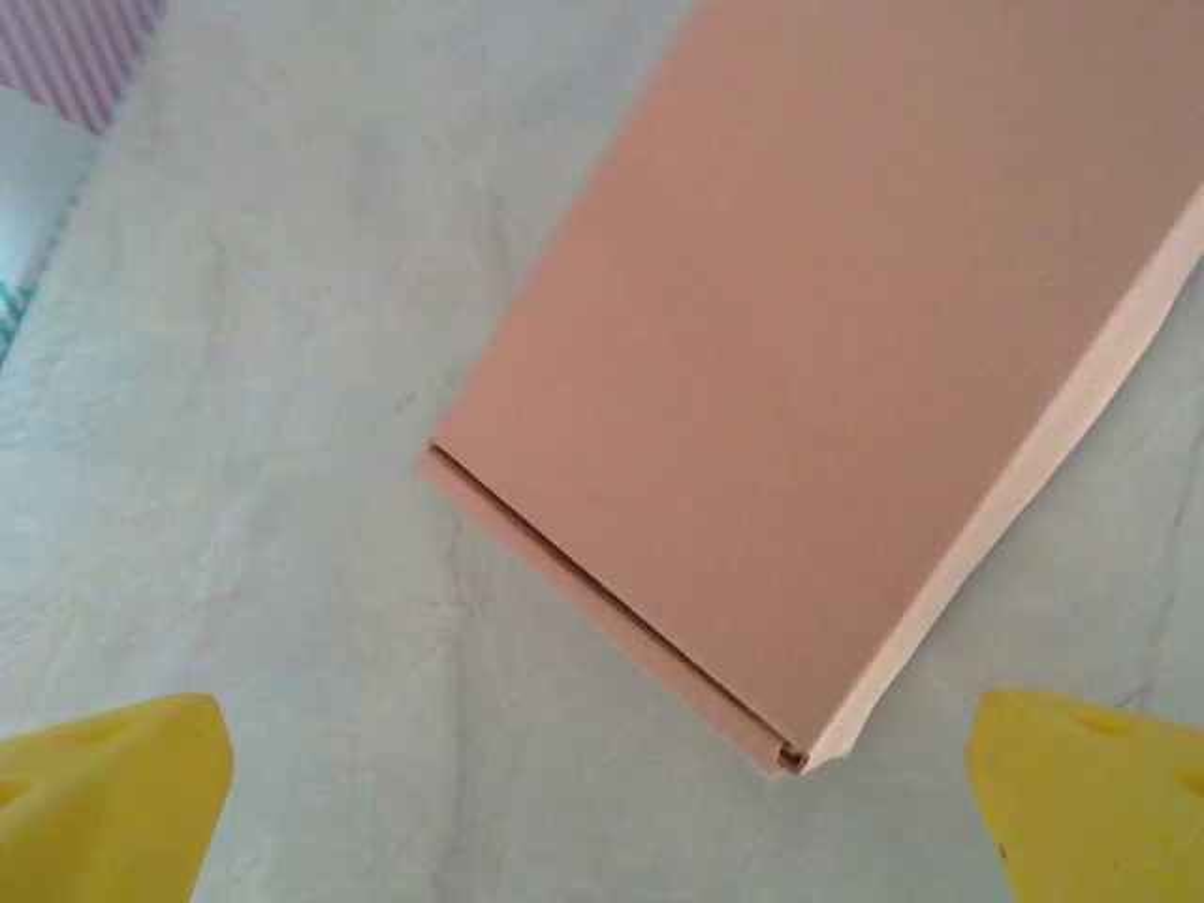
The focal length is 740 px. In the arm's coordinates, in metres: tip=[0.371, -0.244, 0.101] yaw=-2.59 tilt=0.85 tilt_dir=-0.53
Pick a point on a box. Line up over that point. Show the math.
Box: pixel (828, 360)
Going straight down, the gripper lands at: (704, 712)
Gap right in the image ≈ 0.026 m
Gap up in the image ≈ 0.058 m
Image right, in the arm's axes = (cos(yaw), sin(yaw)) = (cos(-2.59), sin(-2.59)) = (-0.852, -0.524)
Image up, in the arm's axes = (-sin(yaw), cos(yaw)) = (0.524, -0.852)
Move = gap right · image right + gap up · image up = 0.026 · (-0.852, -0.524) + 0.058 · (0.524, -0.852) = (0.008, -0.063) m
New position = tip + move = (0.371, -0.244) + (0.008, -0.063) = (0.379, -0.307) m
Length of the move = √(0.008² + (-0.063)²) = 0.064 m
Lined up already (within 0.02 m)? 0.064 ≥ 0.02, so no
